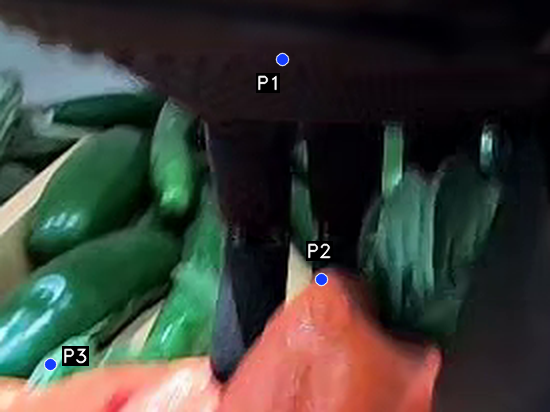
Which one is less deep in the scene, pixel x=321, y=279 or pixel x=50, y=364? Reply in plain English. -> In this photo, of pixel x=321, y=279 and pixel x=50, y=364, the one closer to the camera is pixel x=321, y=279.
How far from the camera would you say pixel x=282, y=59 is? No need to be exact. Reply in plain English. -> Looking through the camera, pixel x=282, y=59 is about 0.07 metres away.
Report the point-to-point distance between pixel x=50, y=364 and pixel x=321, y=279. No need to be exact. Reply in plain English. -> A straight line from pixel x=50, y=364 to pixel x=321, y=279 would be 0.18 metres long.
